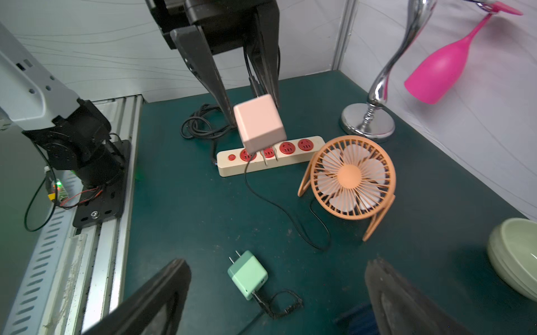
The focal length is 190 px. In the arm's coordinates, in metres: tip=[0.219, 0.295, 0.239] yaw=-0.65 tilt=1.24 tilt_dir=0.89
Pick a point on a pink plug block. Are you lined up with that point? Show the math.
Pink plug block: at (260, 124)
Going straight down, the gripper lands at: (264, 330)
Gap right in the picture ≈ -0.017 m
Gap up in the picture ≈ 0.100 m
Picture right, in the arm's axes = (cos(yaw), sin(yaw)) = (cos(-0.65), sin(-0.65)) = (0.796, -0.605)
Picture up, in the arm's axes = (-sin(yaw), cos(yaw)) = (0.605, 0.796)
Move = gap right * picture right + gap up * picture up = -0.017 * (0.796, -0.605) + 0.100 * (0.605, 0.796) = (0.047, 0.090) m
New position = tip + move = (0.219, 0.295) + (0.047, 0.090) = (0.266, 0.385) m
Distance to move = sqrt(0.047^2 + 0.090^2) = 0.102 m
Lined up (within 0.02 m)? 0.102 >= 0.02, so no
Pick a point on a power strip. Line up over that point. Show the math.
Power strip: at (293, 151)
Going straight down, the gripper lands at: (264, 330)
Gap right in the picture ≈ 0.055 m
Gap up in the picture ≈ 0.297 m
Picture right, in the arm's axes = (cos(yaw), sin(yaw)) = (cos(-0.65), sin(-0.65)) = (0.796, -0.605)
Picture up, in the arm's axes = (-sin(yaw), cos(yaw)) = (0.605, 0.796)
Move = gap right * picture right + gap up * picture up = 0.055 * (0.796, -0.605) + 0.297 * (0.605, 0.796) = (0.223, 0.203) m
New position = tip + move = (0.219, 0.295) + (0.223, 0.203) = (0.442, 0.498) m
Distance to move = sqrt(0.223^2 + 0.203^2) = 0.302 m
Lined up to begin with (within 0.02 m)? 0.302 >= 0.02, so no
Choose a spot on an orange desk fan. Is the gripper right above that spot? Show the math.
Orange desk fan: at (349, 175)
Going straight down, the gripper lands at: (264, 330)
Gap right in the picture ≈ 0.136 m
Gap up in the picture ≈ 0.188 m
Picture right, in the arm's axes = (cos(yaw), sin(yaw)) = (cos(-0.65), sin(-0.65)) = (0.796, -0.605)
Picture up, in the arm's axes = (-sin(yaw), cos(yaw)) = (0.605, 0.796)
Move = gap right * picture right + gap up * picture up = 0.136 * (0.796, -0.605) + 0.188 * (0.605, 0.796) = (0.222, 0.067) m
New position = tip + move = (0.219, 0.295) + (0.222, 0.067) = (0.441, 0.362) m
Distance to move = sqrt(0.222^2 + 0.067^2) = 0.232 m
Lined up (within 0.02 m)? 0.232 >= 0.02, so no
